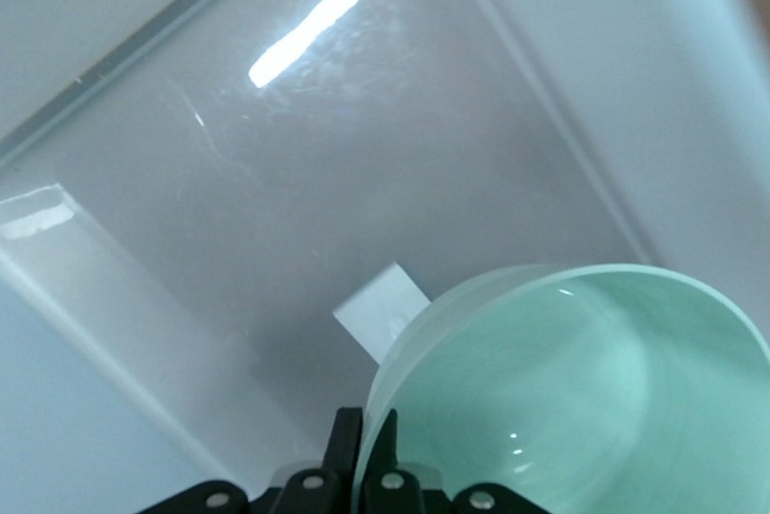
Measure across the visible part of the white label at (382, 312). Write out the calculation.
Actual size ≈ 3.4 cm
Endpoints: (354, 339), (413, 284)
Size in the image = sqrt((413 - 354)^2 + (339 - 284)^2) = 81 px
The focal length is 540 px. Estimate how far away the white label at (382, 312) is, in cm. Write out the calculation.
Distance = focal length * actual size / size in the image = 540 * 3.4 / 81 = 22.7 cm
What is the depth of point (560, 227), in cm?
21.9
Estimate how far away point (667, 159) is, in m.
0.216
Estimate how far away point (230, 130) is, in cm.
19.8
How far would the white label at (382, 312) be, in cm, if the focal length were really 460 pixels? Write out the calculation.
Distance = focal length * actual size / size in the image = 460 * 3.4 / 81 = 19.3 cm
